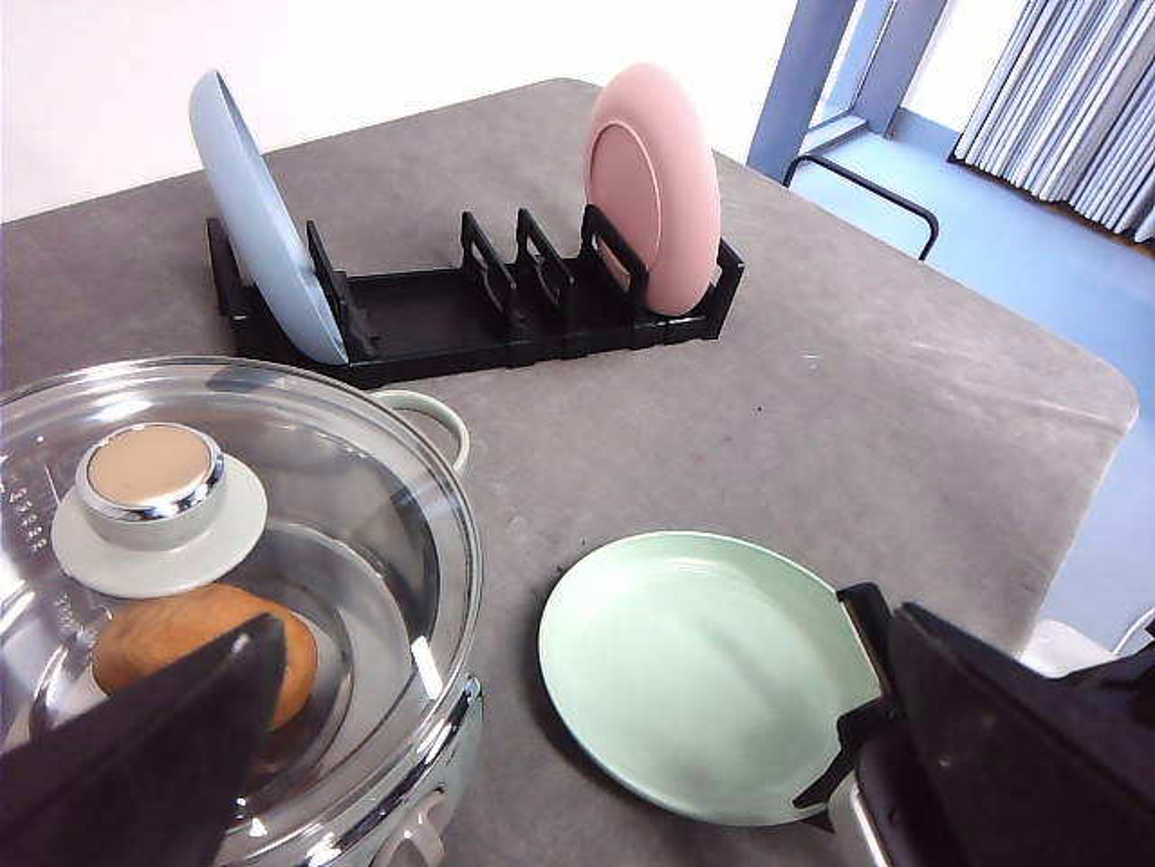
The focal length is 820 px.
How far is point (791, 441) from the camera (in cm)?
66.8
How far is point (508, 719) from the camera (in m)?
0.451
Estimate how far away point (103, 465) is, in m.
0.282
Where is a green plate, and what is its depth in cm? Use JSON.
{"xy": [704, 660], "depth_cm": 50.1}
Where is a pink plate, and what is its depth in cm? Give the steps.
Position in the image: (652, 176)
Edges: (606, 86), (706, 287)
Size in the image = √((706 - 606)² + (287 - 86)²) = 225 px
Real size ≈ 17.6 cm
Distance = focal length × real size / size in the image = 820 × 17.6 / 225 = 64.1 cm
